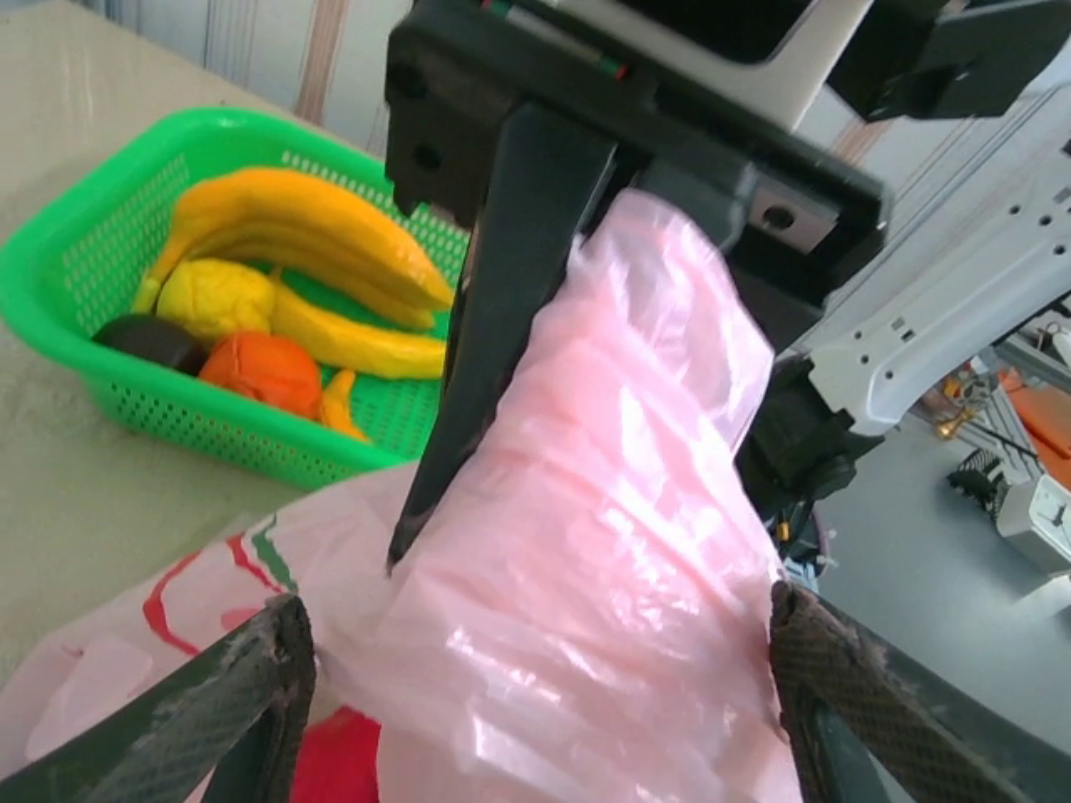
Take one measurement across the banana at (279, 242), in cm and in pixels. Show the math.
Real span ≈ 15.6 cm
Edges: (170, 237), (422, 250)
Span in pixels = sqrt((422 - 170)^2 + (250 - 237)^2) = 252 px
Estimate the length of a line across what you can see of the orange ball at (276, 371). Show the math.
Real span ≈ 6.1 cm
Edges: (214, 348), (319, 387)
Span in pixels = sqrt((319 - 214)^2 + (387 - 348)^2) = 112 px
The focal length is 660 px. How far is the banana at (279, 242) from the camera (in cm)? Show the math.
Distance from the camera = focal length * real span / span in pixels = 660 * 15.6 / 252 = 40.9 cm
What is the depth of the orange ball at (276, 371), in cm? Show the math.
Distance from the camera = focal length * real span / span in pixels = 660 * 6.1 / 112 = 35.9 cm
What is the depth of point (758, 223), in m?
0.13
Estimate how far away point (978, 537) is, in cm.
70.7
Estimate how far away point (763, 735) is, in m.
0.10
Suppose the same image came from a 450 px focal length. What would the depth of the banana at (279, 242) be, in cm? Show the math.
Distance from the camera = focal length * real span / span in pixels = 450 * 15.6 / 252 = 27.9 cm
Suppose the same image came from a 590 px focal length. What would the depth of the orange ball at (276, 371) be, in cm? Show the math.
Distance from the camera = focal length * real span / span in pixels = 590 * 6.1 / 112 = 32.1 cm
